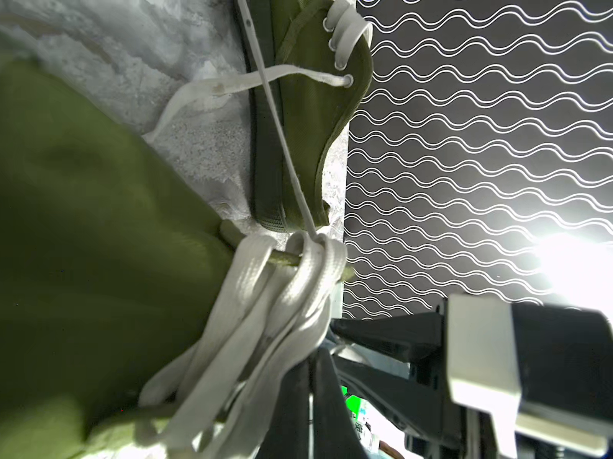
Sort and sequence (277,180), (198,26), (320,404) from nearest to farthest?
1. (320,404)
2. (198,26)
3. (277,180)

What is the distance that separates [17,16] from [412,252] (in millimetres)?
700

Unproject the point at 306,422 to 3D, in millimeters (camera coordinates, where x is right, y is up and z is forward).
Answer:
(0, -44, 65)

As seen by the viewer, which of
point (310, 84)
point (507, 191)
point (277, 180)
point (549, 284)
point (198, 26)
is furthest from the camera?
point (549, 284)

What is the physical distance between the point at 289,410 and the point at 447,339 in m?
0.098

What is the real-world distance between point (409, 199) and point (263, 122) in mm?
502

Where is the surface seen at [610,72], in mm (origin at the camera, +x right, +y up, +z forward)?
(509, 247, 404)

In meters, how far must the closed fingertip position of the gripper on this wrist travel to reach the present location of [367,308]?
0.753

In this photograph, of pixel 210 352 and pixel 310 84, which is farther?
pixel 310 84

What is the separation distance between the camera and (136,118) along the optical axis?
0.392ft

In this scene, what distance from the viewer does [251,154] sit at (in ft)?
0.697

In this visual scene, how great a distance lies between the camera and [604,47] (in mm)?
394

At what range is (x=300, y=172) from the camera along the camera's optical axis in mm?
191

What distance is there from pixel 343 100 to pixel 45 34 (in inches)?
5.56

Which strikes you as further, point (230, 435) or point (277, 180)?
point (277, 180)

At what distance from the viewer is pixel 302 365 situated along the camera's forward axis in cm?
8.4

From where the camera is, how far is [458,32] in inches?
17.59

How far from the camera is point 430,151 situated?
0.546 m

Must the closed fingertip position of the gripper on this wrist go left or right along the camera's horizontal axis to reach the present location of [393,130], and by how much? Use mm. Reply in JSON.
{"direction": "right", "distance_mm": 189}

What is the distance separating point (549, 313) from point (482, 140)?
1.626 ft

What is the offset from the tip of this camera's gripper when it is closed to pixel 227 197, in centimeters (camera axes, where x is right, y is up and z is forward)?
(-6.1, 6.9, 9.6)

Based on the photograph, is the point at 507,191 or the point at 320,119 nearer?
the point at 320,119

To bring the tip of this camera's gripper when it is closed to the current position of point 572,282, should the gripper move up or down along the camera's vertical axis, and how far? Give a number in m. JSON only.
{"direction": "down", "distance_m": 0.065}

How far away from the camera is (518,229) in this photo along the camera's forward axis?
21.99 inches

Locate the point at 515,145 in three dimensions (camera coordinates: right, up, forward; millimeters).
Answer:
(414, 157, 491)

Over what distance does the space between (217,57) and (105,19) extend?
6.5 centimetres

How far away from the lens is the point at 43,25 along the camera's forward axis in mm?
85
